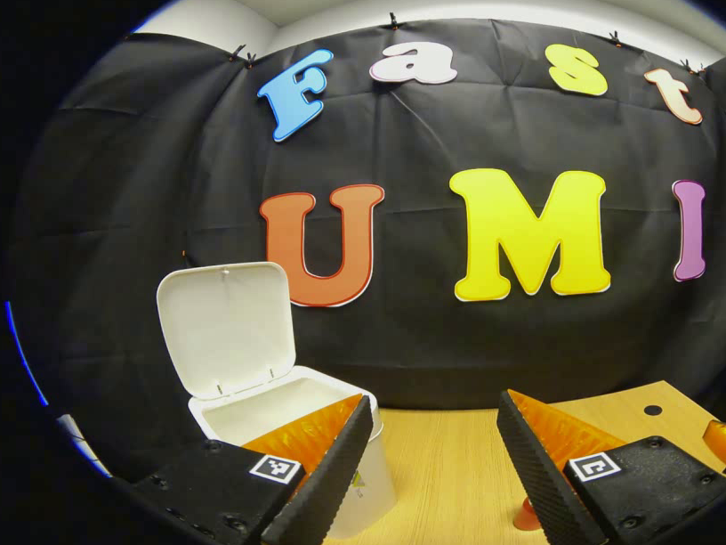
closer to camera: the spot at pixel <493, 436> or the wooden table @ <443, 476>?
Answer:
The wooden table @ <443, 476> is in front.
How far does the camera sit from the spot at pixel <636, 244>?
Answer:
I'd estimate 37.9 cm.
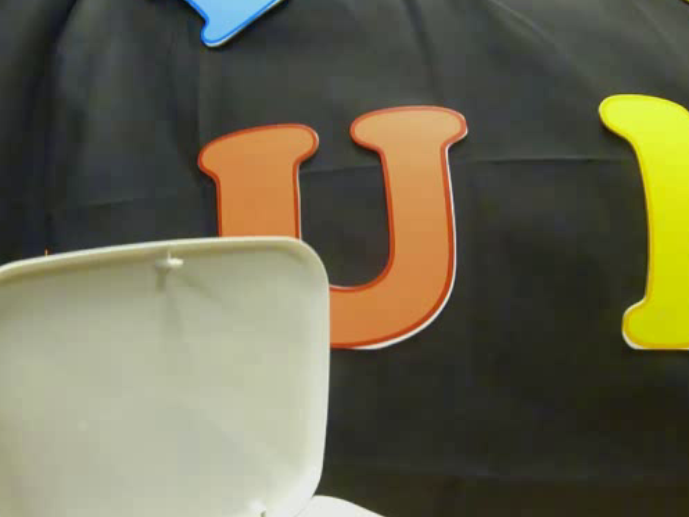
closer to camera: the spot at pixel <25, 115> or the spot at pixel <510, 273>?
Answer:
The spot at pixel <510, 273> is in front.
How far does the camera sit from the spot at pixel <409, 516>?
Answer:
I'd estimate 44.0 cm.
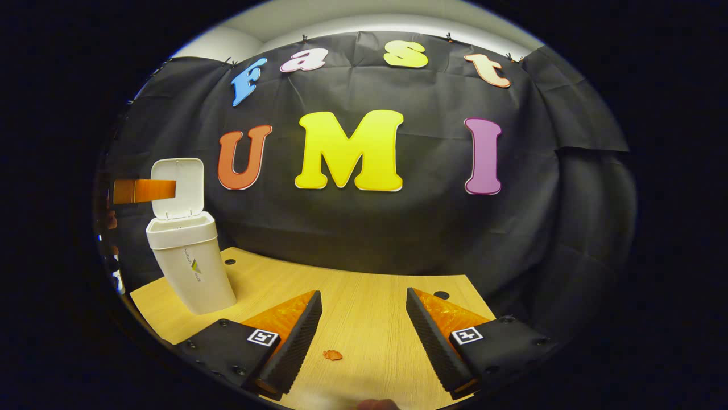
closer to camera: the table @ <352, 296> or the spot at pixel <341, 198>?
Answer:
The table @ <352, 296> is in front.
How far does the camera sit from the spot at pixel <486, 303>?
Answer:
I'd estimate 60.2 cm.
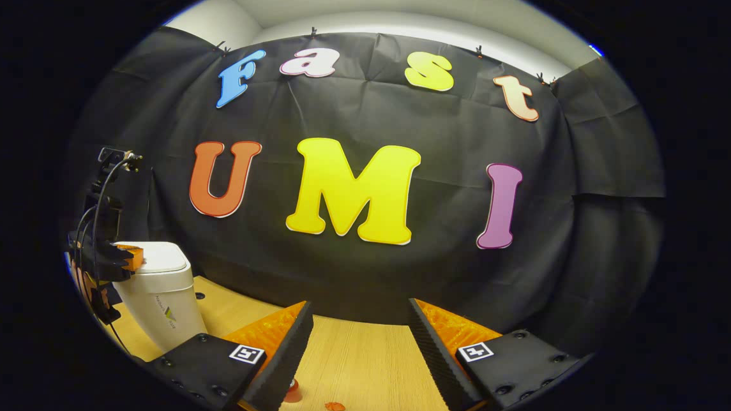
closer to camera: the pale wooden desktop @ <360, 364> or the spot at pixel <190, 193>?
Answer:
The pale wooden desktop @ <360, 364> is in front.
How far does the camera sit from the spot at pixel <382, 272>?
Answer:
I'd estimate 54.9 cm.
